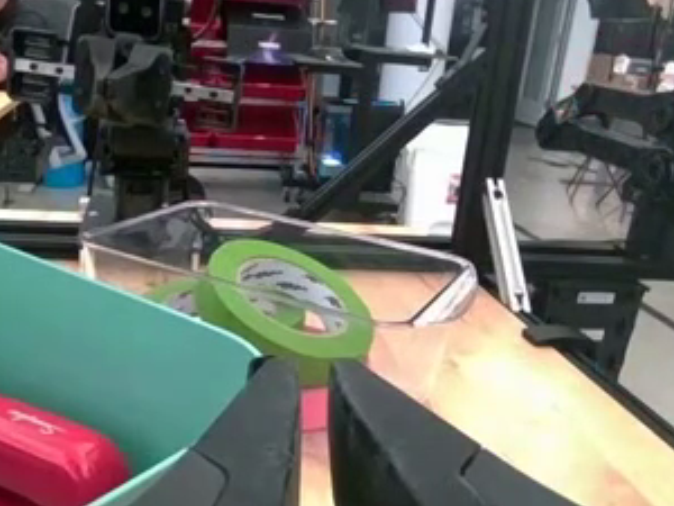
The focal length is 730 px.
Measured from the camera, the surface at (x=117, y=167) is 71 cm away.
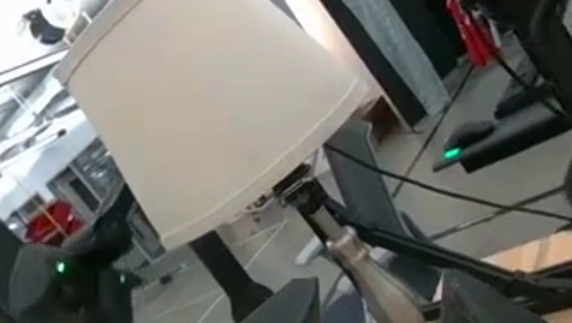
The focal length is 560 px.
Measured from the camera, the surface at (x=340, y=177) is 202 cm away.
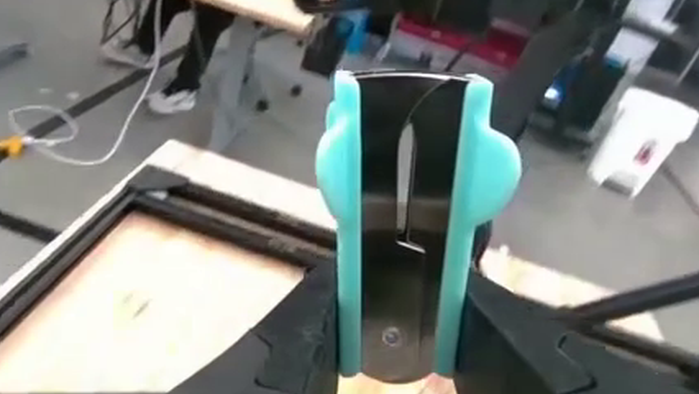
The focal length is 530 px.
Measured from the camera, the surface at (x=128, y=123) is 248 cm away.
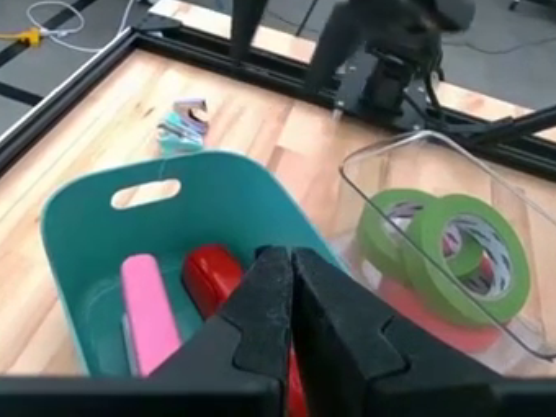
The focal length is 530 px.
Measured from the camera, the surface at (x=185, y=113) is 65 cm away.
